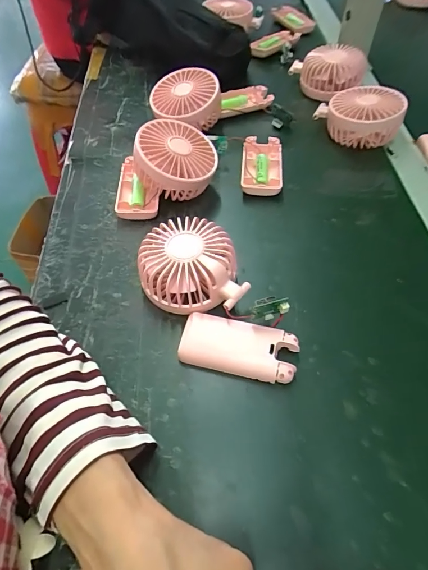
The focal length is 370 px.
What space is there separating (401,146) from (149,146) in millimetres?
313

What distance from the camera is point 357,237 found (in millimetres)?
380

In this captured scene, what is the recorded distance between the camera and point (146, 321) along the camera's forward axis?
13.04 inches

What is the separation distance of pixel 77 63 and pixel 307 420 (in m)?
0.91

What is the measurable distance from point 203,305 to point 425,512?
21.3cm

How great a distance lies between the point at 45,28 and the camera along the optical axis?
82.1cm

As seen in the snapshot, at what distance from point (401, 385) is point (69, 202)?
0.38 metres

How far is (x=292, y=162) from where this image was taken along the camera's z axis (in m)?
0.45

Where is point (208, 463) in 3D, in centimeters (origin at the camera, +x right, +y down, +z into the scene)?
(-0.4, 12.9, 26.4)

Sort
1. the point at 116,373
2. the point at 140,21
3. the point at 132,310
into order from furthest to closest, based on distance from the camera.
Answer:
the point at 140,21
the point at 132,310
the point at 116,373

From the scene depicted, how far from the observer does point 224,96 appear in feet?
1.68

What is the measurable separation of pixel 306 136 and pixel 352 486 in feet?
1.32

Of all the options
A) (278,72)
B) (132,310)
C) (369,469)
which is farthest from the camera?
(278,72)

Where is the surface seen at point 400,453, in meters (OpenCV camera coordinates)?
(0.134, 0.121, 0.262)

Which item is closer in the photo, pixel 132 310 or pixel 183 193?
pixel 132 310

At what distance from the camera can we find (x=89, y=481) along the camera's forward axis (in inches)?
7.52

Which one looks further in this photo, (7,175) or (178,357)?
(7,175)

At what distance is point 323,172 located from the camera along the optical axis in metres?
0.43

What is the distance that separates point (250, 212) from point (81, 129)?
0.26 meters

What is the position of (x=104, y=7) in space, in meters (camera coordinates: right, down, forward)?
(-0.166, -0.423, 0.557)

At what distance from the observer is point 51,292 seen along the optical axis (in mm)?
348

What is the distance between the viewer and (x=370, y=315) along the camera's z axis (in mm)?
331

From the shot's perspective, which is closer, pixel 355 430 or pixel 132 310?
pixel 355 430
